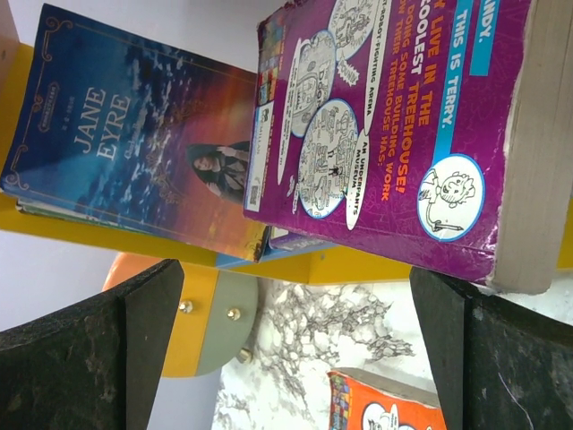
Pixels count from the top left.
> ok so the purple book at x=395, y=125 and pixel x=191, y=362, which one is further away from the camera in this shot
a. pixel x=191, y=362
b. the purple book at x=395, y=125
a. pixel x=191, y=362
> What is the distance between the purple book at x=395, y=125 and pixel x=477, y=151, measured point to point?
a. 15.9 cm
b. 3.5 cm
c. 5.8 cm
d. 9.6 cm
b. 3.5 cm
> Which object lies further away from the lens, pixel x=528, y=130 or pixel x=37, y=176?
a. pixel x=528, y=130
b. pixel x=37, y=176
b. pixel x=37, y=176
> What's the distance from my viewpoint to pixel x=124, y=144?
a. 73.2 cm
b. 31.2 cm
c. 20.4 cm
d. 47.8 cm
b. 31.2 cm
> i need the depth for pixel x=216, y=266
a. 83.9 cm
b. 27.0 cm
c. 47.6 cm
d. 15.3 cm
c. 47.6 cm
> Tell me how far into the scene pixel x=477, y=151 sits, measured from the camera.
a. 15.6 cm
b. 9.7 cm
b. 9.7 cm
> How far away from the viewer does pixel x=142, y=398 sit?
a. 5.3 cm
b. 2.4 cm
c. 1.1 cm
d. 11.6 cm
d. 11.6 cm
